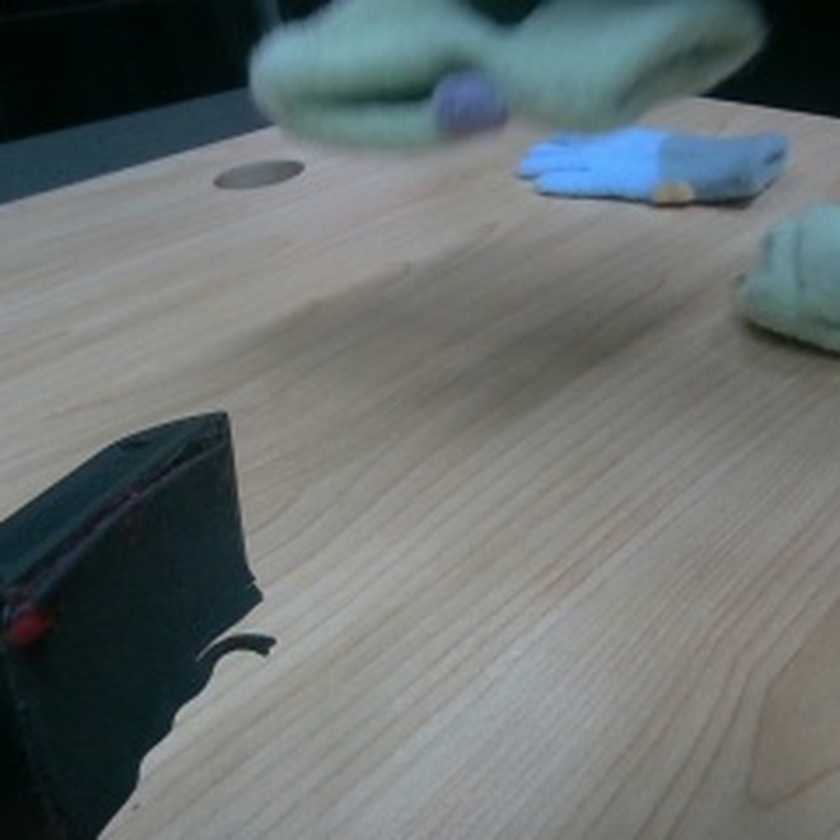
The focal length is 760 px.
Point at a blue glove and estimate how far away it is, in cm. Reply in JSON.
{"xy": [635, 166], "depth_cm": 36.2}
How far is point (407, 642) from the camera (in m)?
0.159
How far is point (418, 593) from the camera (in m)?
0.170
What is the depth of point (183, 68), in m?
1.568
